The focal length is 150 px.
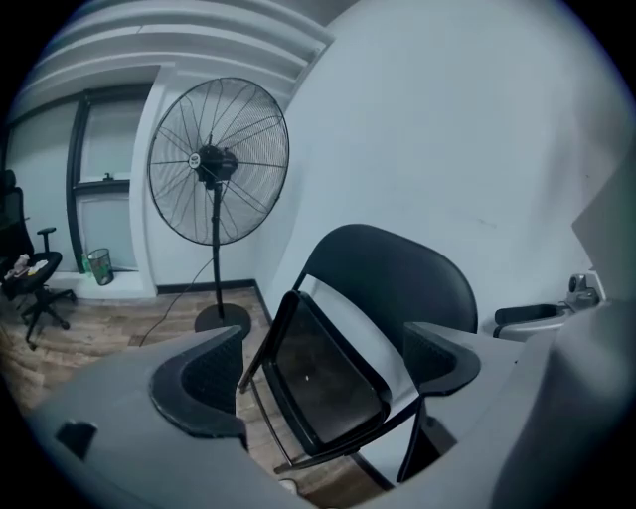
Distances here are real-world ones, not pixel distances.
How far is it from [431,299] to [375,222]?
0.226 m

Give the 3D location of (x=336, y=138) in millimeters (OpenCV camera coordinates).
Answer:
(48, -427, 475)

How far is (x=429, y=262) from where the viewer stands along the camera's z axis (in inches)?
9.27

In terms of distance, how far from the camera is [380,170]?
34.8cm

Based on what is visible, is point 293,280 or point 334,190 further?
point 293,280

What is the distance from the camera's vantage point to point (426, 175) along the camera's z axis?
258 millimetres

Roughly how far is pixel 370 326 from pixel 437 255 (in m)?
0.255

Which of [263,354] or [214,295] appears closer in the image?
[263,354]

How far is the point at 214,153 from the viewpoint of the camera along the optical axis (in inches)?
20.11

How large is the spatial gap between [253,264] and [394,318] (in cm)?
134.5

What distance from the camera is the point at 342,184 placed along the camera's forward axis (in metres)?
0.459

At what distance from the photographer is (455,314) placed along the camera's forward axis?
18.2 cm

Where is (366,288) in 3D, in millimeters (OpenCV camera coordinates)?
(93, 75, 314)

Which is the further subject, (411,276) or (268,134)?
(268,134)

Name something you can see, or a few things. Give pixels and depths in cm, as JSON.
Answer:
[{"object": "rounded backrest", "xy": [395, 280], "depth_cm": 27.1}]

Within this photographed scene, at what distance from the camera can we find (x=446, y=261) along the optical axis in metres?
0.220

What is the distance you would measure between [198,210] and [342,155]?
70.2cm

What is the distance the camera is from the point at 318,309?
365 mm
